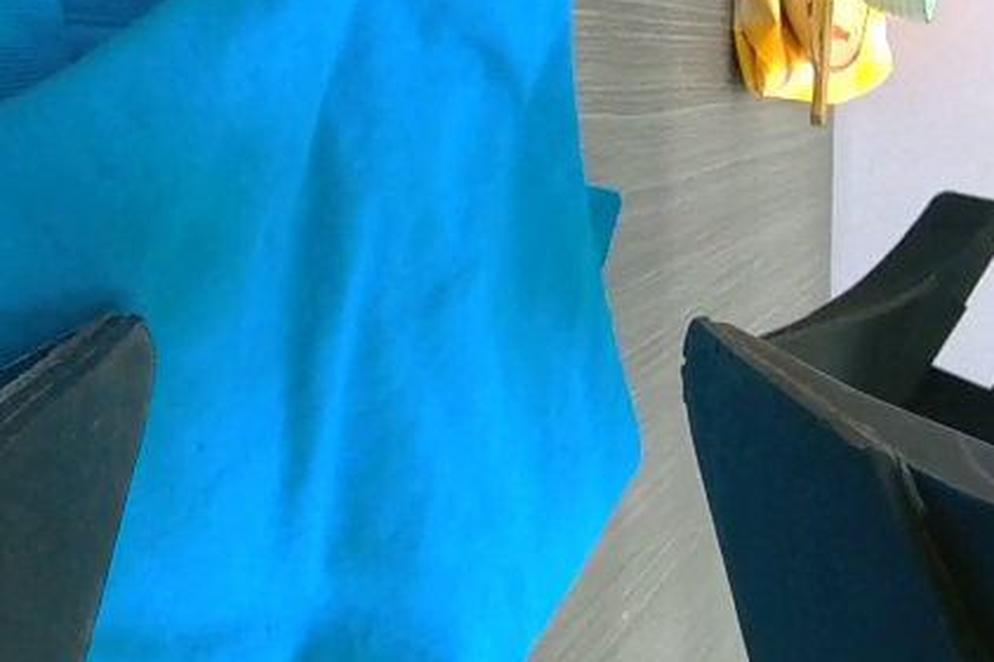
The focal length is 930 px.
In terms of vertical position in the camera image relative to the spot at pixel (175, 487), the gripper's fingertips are further up.
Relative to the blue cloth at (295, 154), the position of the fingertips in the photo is lower.
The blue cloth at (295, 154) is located 5 cm from the end effector's fingertips.
